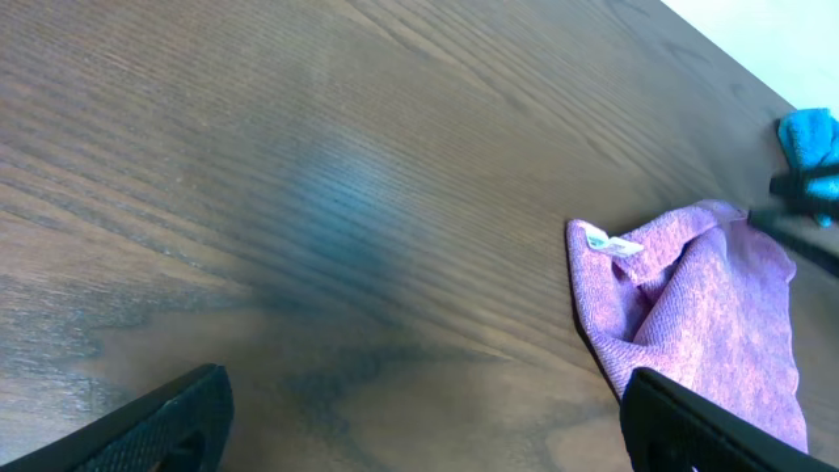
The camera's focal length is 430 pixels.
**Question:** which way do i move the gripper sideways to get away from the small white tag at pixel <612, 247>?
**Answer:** left

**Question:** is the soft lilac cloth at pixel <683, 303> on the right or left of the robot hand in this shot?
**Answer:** right

